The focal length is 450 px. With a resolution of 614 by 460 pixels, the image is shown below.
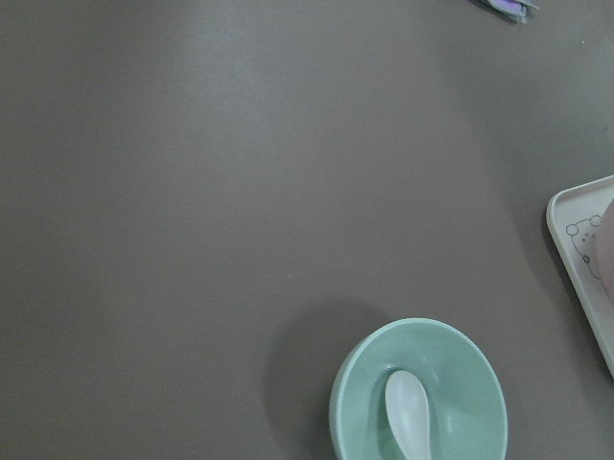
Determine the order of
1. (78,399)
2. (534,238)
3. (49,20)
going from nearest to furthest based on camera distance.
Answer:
1. (78,399)
2. (49,20)
3. (534,238)

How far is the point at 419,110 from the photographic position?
1.449 feet

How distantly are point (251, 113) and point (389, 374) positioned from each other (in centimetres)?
24.0

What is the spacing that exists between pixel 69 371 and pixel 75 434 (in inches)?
1.52

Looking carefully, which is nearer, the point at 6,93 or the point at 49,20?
the point at 6,93

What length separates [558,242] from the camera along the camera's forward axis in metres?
0.441

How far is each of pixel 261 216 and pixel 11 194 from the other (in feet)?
0.567

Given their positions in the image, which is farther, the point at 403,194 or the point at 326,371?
the point at 403,194

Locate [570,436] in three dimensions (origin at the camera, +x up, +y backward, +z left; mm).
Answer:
(-184, -399, -236)

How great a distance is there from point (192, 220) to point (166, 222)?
19 mm

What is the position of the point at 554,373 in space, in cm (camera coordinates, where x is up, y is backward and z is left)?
(-13.0, -41.2, -22.9)

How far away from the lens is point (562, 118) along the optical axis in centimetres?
51.3

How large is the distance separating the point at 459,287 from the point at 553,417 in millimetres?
144

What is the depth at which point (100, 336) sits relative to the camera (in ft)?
0.967

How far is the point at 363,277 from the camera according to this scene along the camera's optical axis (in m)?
0.372

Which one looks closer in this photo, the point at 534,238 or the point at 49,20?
the point at 49,20

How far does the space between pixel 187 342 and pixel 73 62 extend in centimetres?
22.8

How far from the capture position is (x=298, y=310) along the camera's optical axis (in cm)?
34.5

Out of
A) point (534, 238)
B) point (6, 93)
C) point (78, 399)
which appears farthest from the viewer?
point (534, 238)

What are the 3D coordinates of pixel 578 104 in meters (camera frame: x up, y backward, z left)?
(0.152, -0.529, -0.322)

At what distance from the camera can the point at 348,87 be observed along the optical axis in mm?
420

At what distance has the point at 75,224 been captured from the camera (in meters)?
0.308

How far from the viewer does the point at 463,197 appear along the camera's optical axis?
0.431m
